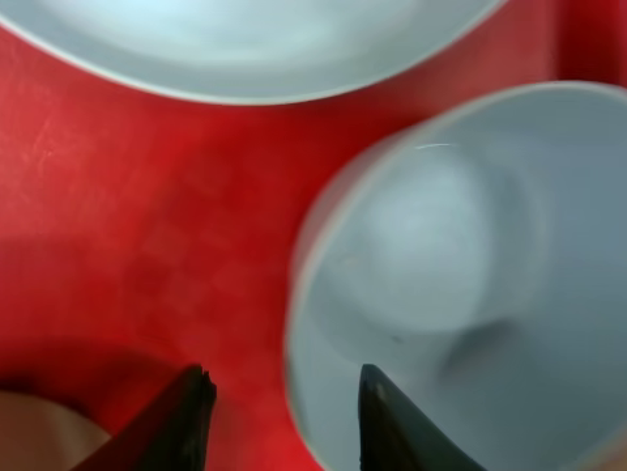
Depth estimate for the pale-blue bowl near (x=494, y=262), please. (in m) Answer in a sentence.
The camera is 0.152 metres from the pale-blue bowl near (x=494, y=262).
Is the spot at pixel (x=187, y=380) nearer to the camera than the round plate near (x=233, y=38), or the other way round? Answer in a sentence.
It looks like the spot at pixel (x=187, y=380) is nearer.
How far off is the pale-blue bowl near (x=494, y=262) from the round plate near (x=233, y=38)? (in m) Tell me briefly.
Approximately 0.113 metres.
